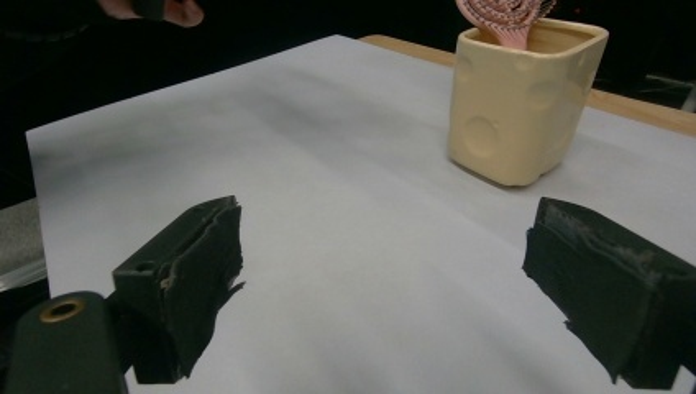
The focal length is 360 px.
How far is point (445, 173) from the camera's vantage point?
31.3cm

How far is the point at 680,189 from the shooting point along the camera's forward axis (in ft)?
0.893

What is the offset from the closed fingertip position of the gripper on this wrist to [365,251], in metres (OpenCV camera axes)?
(0.004, 0.032, 0.139)

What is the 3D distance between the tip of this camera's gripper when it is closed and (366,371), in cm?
11.4

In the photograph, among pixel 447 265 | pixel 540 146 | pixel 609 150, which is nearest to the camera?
pixel 447 265

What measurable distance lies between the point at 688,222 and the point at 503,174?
124mm

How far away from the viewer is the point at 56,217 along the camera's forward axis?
0.311 metres

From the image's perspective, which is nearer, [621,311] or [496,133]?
[621,311]

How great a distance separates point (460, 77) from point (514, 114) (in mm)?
50

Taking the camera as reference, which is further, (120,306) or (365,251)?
(365,251)

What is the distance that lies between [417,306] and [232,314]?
114mm

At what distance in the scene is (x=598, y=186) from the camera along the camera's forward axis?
0.284 metres

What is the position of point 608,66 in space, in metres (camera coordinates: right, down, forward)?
(1.124, -0.561, 1.527)

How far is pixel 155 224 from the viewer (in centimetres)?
29.2

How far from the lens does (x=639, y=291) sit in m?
0.061

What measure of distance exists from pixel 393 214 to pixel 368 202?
0.025 metres

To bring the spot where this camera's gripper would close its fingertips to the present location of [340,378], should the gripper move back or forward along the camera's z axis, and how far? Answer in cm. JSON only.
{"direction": "forward", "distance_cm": 7.3}

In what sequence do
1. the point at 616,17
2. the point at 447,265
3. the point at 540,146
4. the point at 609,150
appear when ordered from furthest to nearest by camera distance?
the point at 616,17
the point at 609,150
the point at 540,146
the point at 447,265

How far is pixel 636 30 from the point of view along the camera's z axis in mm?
1413

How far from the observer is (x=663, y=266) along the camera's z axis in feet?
0.197

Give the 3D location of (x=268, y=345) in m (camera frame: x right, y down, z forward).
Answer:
(-0.045, 0.085, 0.203)

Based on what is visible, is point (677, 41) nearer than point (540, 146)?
No

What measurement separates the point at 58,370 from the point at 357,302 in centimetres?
18.2

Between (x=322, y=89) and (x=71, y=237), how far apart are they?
0.319 m

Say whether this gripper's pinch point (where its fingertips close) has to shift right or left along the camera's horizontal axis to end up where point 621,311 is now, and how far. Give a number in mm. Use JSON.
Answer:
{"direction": "right", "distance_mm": 42}

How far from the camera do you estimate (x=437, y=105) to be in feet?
1.353

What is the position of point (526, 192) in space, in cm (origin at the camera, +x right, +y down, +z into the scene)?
(14.3, -0.3, 28.4)
